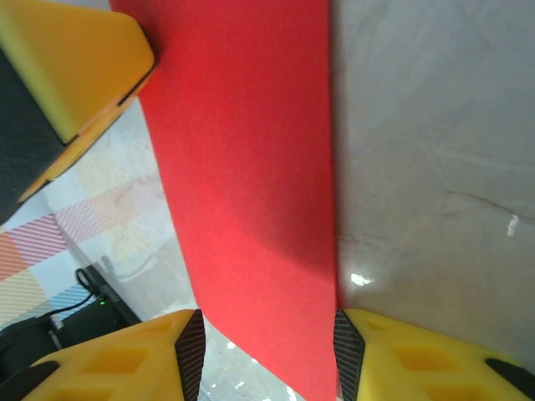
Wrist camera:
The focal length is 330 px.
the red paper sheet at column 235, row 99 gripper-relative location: Left by 0.9 centimetres, up by 5.8 centimetres, forward by 2.5 centimetres.
